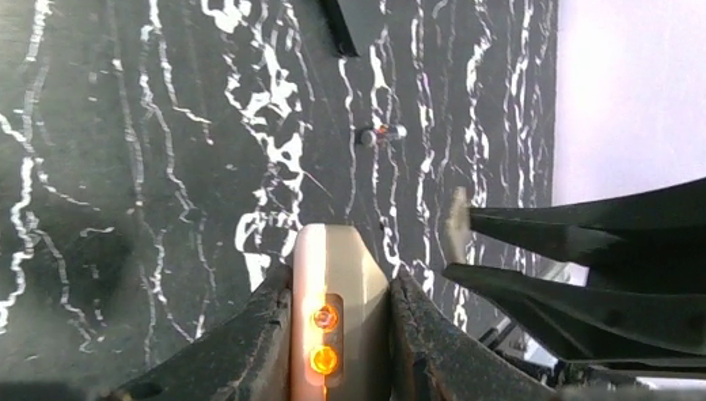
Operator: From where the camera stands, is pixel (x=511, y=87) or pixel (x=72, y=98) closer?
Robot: pixel (x=72, y=98)
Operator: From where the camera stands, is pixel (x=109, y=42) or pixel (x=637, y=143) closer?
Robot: pixel (x=109, y=42)
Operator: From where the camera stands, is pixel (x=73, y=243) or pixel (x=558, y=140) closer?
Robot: pixel (x=73, y=243)
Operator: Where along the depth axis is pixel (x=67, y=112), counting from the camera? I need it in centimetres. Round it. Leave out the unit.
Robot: 22
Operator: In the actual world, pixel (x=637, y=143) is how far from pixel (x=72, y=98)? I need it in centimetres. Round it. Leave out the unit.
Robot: 70
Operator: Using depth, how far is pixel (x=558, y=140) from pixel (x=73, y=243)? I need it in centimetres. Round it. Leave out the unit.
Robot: 70
